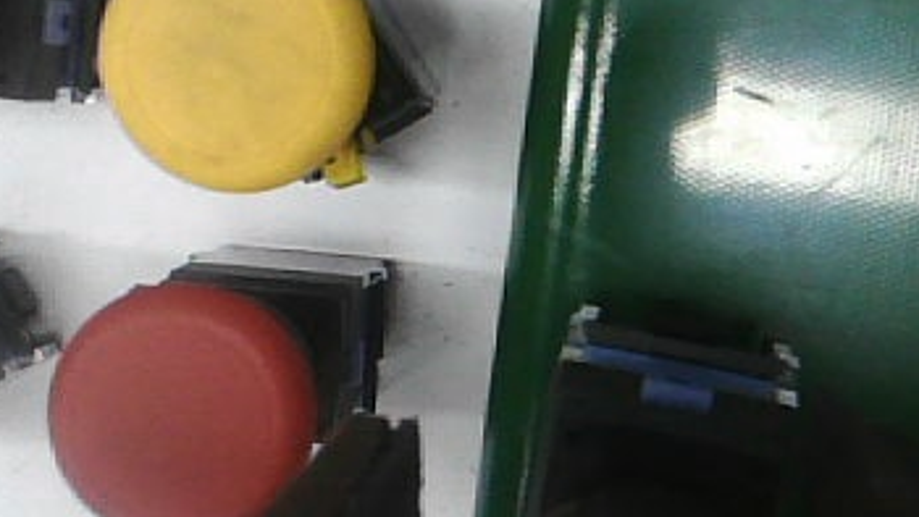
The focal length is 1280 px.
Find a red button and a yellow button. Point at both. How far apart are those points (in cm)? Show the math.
Red button: pixel (182, 392), depth ≈ 18.6 cm
Yellow button: pixel (235, 38), depth ≈ 18.1 cm
Offset across the image ≈ 5.1 cm
Depth offset = 18.6 - 18.1 = 0.5 cm
Total distance = √(offset across the image² + depth offset²) = √(5.1² + 0.5²) = 5.1 cm
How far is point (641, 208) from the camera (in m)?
0.189
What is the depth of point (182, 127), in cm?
18.3
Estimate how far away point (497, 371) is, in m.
0.198
